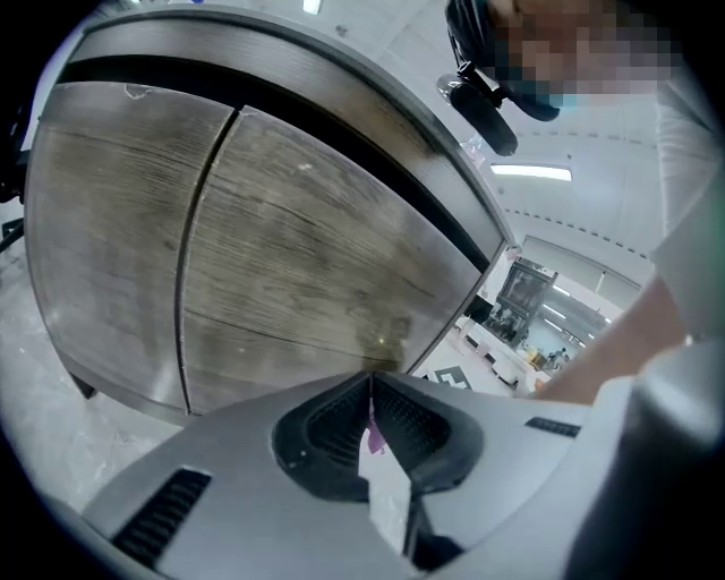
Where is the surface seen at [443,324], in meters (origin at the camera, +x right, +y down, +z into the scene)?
(0.135, 0.060, 0.278)

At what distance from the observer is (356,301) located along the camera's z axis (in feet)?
0.641

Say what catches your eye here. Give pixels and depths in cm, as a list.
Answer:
- cabinet [282,249]: 14.3 cm

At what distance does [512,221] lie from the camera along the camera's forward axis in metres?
2.921

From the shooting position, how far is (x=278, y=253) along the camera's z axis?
0.143 metres

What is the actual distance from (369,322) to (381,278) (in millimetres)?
62

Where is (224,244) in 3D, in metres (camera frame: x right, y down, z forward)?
(-0.123, -0.040, 0.122)

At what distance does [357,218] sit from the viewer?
0.153 meters

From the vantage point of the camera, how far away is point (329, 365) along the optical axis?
9.01 inches

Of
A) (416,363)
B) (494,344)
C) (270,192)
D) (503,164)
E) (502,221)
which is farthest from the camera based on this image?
(494,344)

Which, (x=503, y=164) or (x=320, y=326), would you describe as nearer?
(x=320, y=326)

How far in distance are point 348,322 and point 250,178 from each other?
177 mm

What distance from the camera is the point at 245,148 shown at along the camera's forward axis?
0.312ft

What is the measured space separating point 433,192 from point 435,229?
0.143 ft

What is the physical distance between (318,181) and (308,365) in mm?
218

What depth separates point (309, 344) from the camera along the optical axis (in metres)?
0.202

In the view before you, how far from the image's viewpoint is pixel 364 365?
25.4 centimetres

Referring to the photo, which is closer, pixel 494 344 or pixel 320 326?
pixel 320 326
